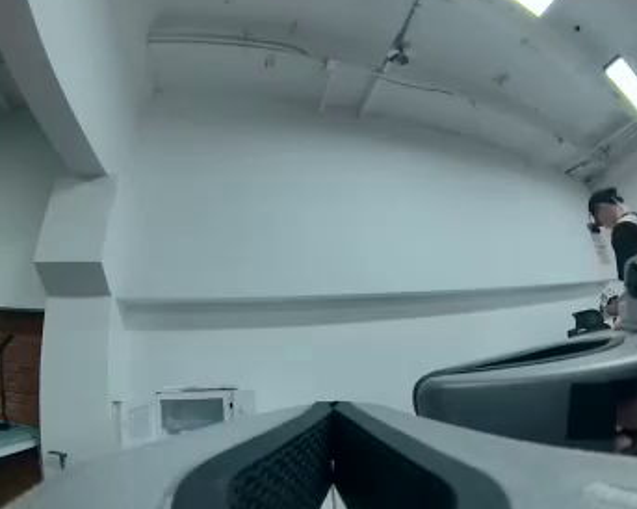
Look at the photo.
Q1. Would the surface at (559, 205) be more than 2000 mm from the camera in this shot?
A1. yes

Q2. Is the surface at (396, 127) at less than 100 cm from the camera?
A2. no

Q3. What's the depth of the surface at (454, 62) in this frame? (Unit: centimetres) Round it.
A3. 211

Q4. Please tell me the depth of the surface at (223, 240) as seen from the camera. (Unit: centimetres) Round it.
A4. 164

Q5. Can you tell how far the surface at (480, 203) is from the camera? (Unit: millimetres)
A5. 2354

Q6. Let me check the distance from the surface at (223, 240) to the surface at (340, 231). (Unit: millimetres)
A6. 749

